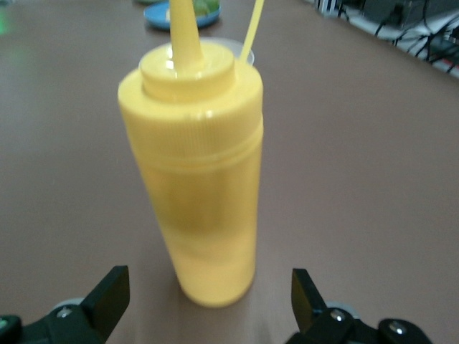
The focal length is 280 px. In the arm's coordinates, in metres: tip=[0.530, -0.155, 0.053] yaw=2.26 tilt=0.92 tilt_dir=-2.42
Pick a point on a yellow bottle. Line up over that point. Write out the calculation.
Yellow bottle: at (193, 164)
Spot straight below the gripper: (212, 274)
Gap right in the image ~ 0.000 m
Gap up in the image ~ 0.000 m
Image right, in the arm's axes = (cos(yaw), sin(yaw)) = (cos(2.26), sin(2.26)) = (-0.636, 0.772)
Image up, in the arm's axes = (-sin(yaw), cos(yaw)) = (-0.772, -0.636)
Move = gap right * image right + gap up * image up = 0.000 * (-0.636, 0.772) + 0.000 * (-0.772, -0.636) = (0.000, 0.000) m
New position = tip + move = (0.530, -0.155) + (0.000, 0.000) = (0.530, -0.155) m
Distance to move = sqrt(0.000**2 + 0.000**2) = 0.000 m
Lined up before the move (within 0.02 m)? 0.000 < 0.02, so yes
